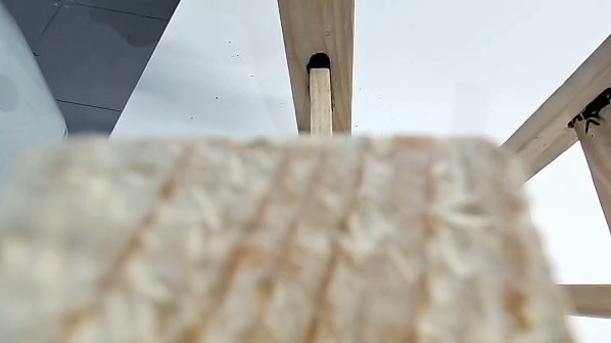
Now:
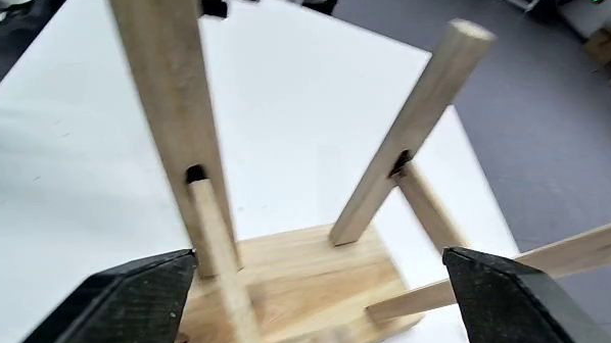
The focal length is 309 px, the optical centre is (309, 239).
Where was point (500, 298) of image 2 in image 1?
on the gripper
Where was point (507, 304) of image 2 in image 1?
on the gripper
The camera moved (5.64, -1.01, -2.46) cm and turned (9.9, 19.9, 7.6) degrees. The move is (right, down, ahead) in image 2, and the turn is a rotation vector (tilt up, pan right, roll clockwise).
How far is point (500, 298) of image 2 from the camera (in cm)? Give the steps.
Match in image 1: it moves with the camera, so can't triangulate
Estimated depth ≈ 7.2 cm
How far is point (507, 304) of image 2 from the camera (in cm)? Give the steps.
Match in image 1: it moves with the camera, so can't triangulate
Estimated depth ≈ 6.9 cm
